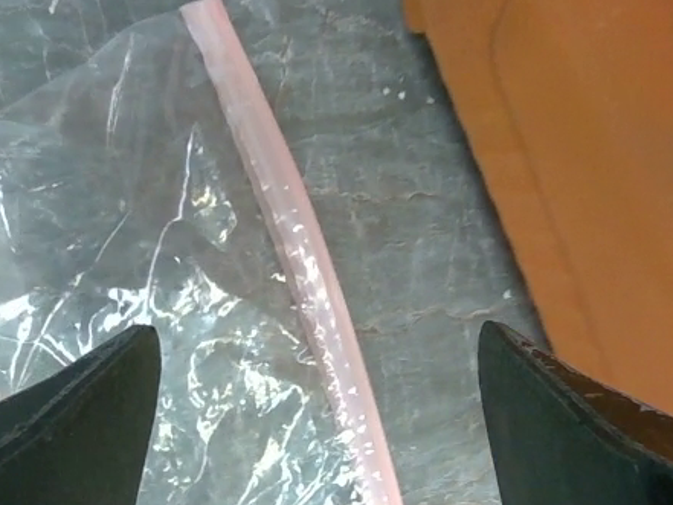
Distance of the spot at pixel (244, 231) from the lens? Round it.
around 10 in
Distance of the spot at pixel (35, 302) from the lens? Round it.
around 9 in
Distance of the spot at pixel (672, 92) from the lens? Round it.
around 6 in
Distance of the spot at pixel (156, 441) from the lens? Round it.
around 10 in
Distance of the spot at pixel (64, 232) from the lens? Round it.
around 9 in
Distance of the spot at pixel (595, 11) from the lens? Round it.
around 7 in
